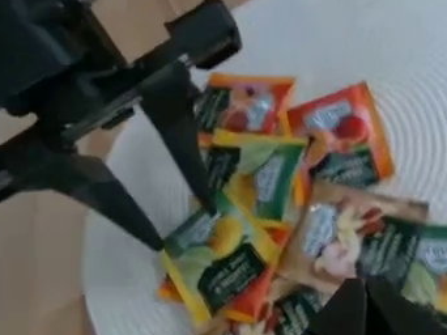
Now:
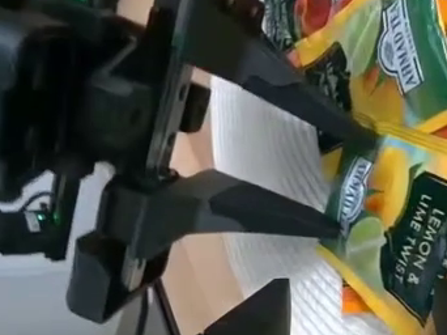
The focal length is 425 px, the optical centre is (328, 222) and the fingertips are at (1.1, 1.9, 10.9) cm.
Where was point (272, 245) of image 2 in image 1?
[121, 238]
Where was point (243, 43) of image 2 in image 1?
[182, 116]
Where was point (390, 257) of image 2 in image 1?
[209, 274]
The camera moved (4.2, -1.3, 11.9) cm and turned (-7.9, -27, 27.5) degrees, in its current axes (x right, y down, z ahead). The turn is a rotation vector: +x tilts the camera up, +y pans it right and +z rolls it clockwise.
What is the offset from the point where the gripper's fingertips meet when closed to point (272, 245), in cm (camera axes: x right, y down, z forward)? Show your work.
Match in image 1: (121, 238)
Lens distortion: small
Without the rotation = (121, 238) rotated by (7.9, 27, -27.5) degrees = (343, 221)
Shift in x = 343 - 272 = 71 px
Pixels from centre = 343 - 328 = 15 px
Depth = (focal length * move right - pixels from centre * move ahead) / shift = (425 * 4.2 - 15 * 11.9) / 71 = (1785 - 178.5) / 71 = 1606.5 / 71 = 22.6 cm
Right of the camera = (x - centre x) * depth / focal length = (272 - 328) * 22.6 / 425 = -3.0 cm
Down from the camera = (y - centre y) * depth / focal length = (245 - 222) * 22.6 / 425 = 1.2 cm
Offset = (right, down, depth) - fingertips = (-3.0, 1.2, 22.6) - (1.1, 1.9, 10.9) = (-4.1, -0.7, 11.7) cm
Is that point where the fingertips would close? no
